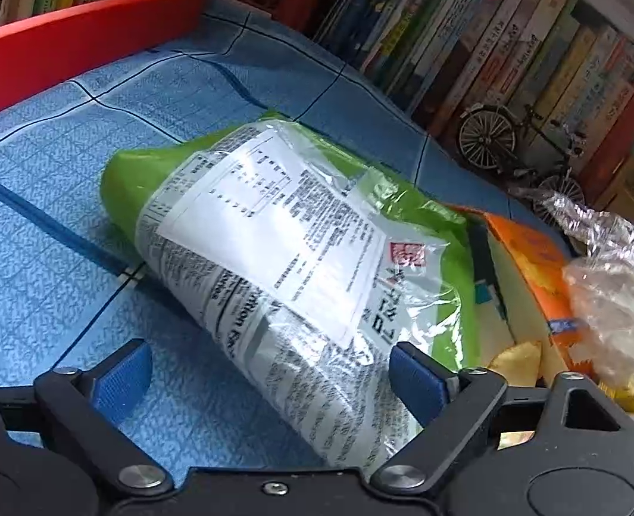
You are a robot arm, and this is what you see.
**Question:** Compared with the small bicycle model at [515, 144], is the green snack bag at [295, 251] closer to the camera?
**Answer:** Yes.

**Question:** Find the depth of the spot at [2, 376]. Use centimeters.
**Answer:** 12.0

**Question:** Which sits in front relative to the camera, the spot at [9, 15] or the spot at [189, 287]?
**Answer:** spot at [189, 287]

**Question:** Taking depth into account, what's the distance between the green snack bag at [295, 251] and the small bicycle model at [515, 144] (centimeters)?
**Answer:** 36.1

**Question:** How far into the scene is the spot at [432, 396], counting from the camera (centimeters)?
**Answer:** 11.4

**Question:** Distance between the spot at [216, 187] and the spot at [189, 287] please
Use centimeters.
**Answer:** 4.5

